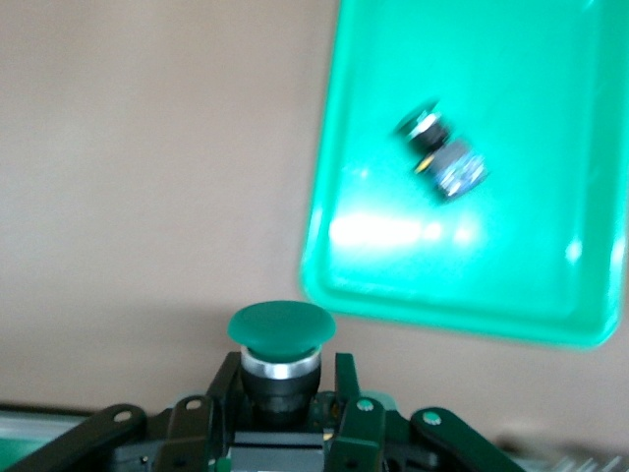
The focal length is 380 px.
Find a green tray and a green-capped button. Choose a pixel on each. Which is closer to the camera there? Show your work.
Green tray: at (518, 260), depth ≈ 32.1 cm
Green-capped button: at (280, 331), depth ≈ 12.7 cm
Depths: 12.7 < 32.1
Closer to the camera: green-capped button
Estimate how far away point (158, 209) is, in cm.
32.5
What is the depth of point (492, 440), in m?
0.31
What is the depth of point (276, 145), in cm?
33.0
